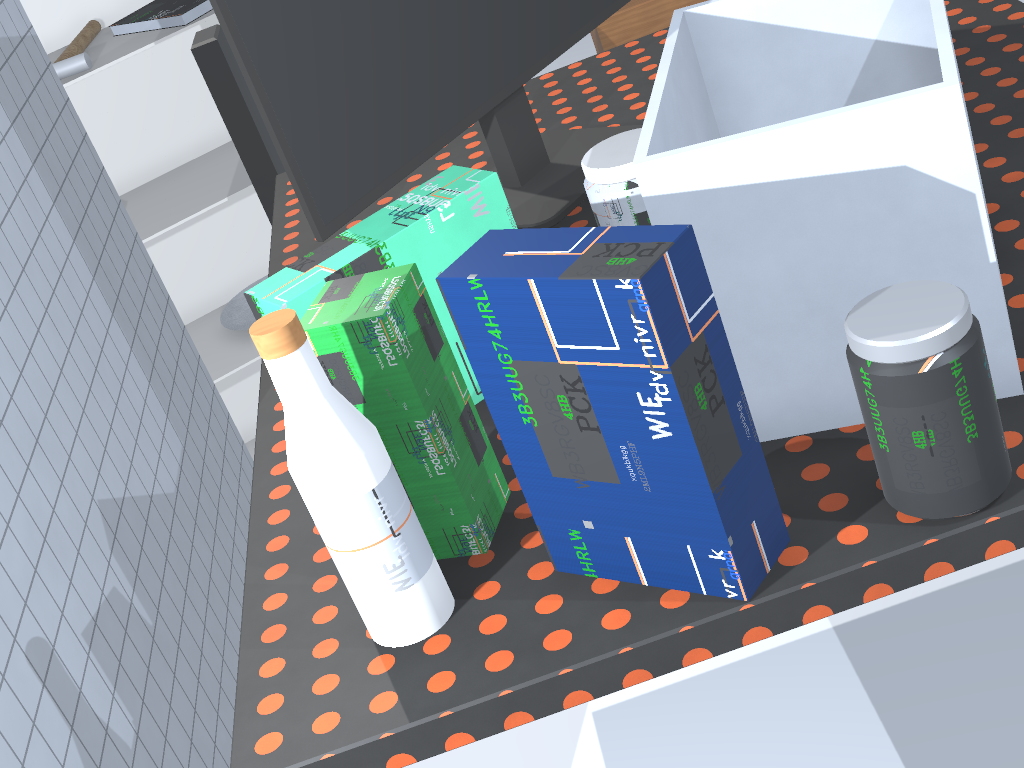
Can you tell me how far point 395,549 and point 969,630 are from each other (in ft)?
3.798

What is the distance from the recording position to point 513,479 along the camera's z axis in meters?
1.096

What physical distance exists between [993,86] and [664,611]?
2.426 ft

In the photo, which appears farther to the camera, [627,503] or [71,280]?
[71,280]

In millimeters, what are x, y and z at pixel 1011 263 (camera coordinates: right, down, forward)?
(373, -90, 1117)

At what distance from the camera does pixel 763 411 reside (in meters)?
1.014

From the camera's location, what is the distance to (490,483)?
1049mm

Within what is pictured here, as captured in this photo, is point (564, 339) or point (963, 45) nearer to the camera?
point (564, 339)

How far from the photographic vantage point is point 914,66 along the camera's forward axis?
1.165 metres

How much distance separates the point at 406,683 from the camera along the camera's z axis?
36.73 inches

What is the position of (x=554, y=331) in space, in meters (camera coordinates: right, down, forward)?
(0.024, -0.030, 0.846)

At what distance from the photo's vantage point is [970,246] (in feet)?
3.031

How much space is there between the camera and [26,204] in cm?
155.8

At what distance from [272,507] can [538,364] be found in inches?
15.31

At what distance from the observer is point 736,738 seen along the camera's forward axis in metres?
1.852

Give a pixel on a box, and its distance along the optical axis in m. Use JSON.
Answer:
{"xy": [619, 404], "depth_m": 0.851}

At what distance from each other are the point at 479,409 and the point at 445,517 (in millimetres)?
202

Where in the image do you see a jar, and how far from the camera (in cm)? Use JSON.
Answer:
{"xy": [927, 399], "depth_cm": 84.3}

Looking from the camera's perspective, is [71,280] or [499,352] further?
[71,280]
